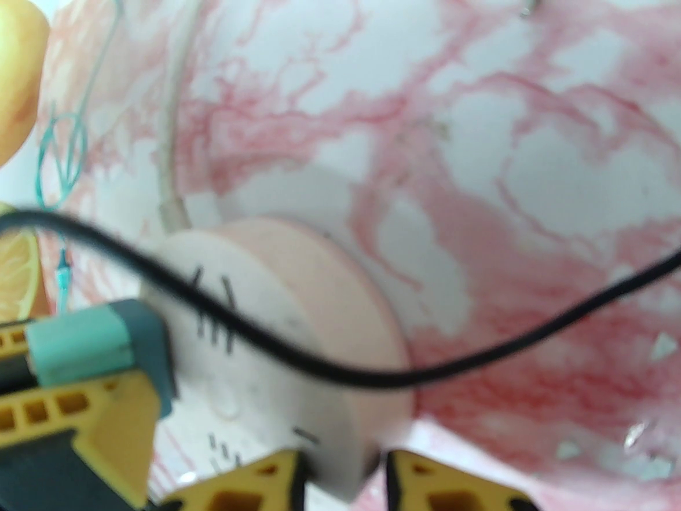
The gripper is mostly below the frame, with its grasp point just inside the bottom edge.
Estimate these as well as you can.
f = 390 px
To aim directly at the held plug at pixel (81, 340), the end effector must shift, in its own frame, up.
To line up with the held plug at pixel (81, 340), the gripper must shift left.
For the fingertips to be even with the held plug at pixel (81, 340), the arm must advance 14mm.
